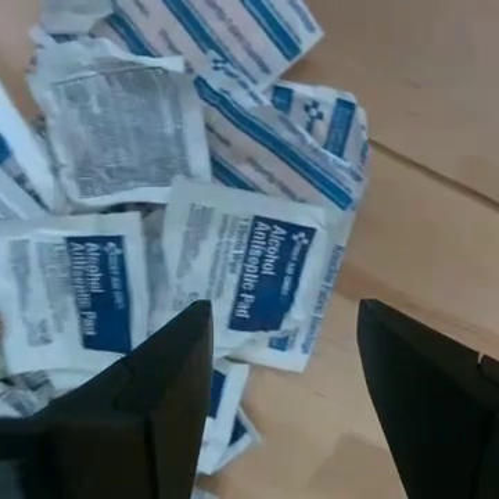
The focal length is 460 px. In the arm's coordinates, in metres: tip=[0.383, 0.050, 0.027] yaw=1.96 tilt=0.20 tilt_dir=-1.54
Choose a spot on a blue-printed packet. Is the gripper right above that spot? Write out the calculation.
Blue-printed packet: at (254, 277)
Going straight down, the gripper lands at: (309, 282)
Error right in the image ≈ -0.017 m
Error up in the image ≈ 0.001 m
Image right, in the arm's axes = (cos(yaw), sin(yaw)) = (cos(1.96), sin(1.96)) = (-0.379, 0.925)
Image up, in the arm's axes = (-sin(yaw), cos(yaw)) = (-0.925, -0.379)
Move = error right × image right + error up × image up = -0.017 × (-0.379, 0.925) + 0.001 × (-0.925, -0.379) = (0.006, -0.016) m
Target = tip + move = (0.383, 0.050) + (0.006, -0.016) = (0.389, 0.034) m
Distance to move = √(0.006² + (-0.016)²) = 0.017 m
Lined up (within 0.02 m)? 0.017 < 0.02, so yes
